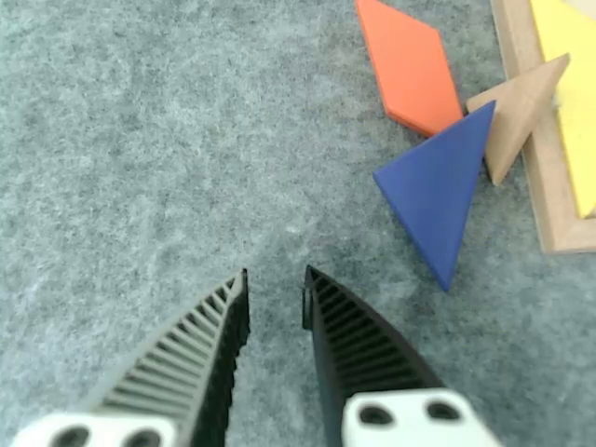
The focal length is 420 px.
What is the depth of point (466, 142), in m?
0.14
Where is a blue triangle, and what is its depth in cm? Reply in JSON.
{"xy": [426, 185], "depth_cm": 14.4}
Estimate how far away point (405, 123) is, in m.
0.16
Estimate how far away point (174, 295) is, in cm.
15.1
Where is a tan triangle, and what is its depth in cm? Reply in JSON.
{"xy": [522, 97], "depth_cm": 14.4}
